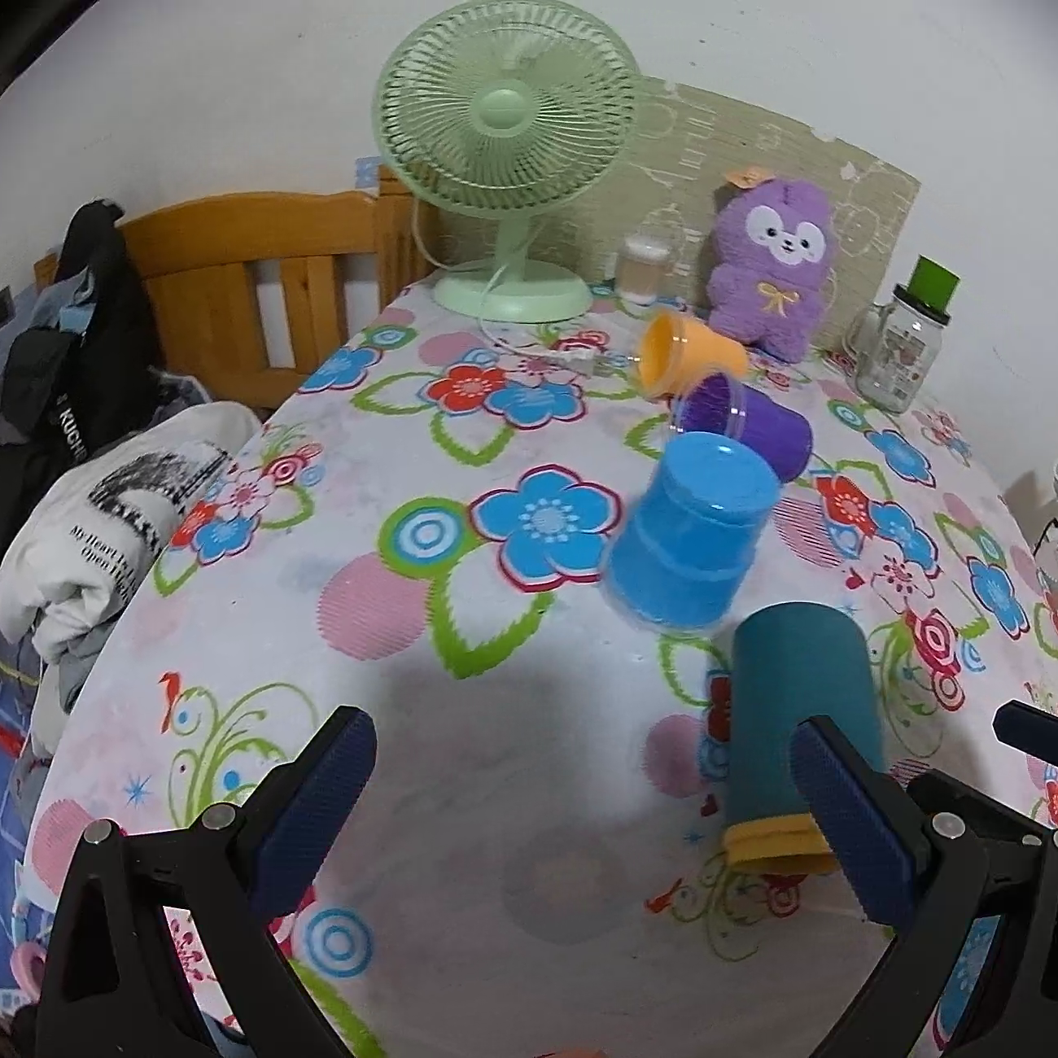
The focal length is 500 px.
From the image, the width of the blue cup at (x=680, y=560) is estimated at 56 millimeters.
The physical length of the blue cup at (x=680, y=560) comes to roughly 92 millimeters.
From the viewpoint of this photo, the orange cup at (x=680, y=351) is 331 millimeters away.
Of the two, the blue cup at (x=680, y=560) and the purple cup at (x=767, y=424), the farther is the purple cup.
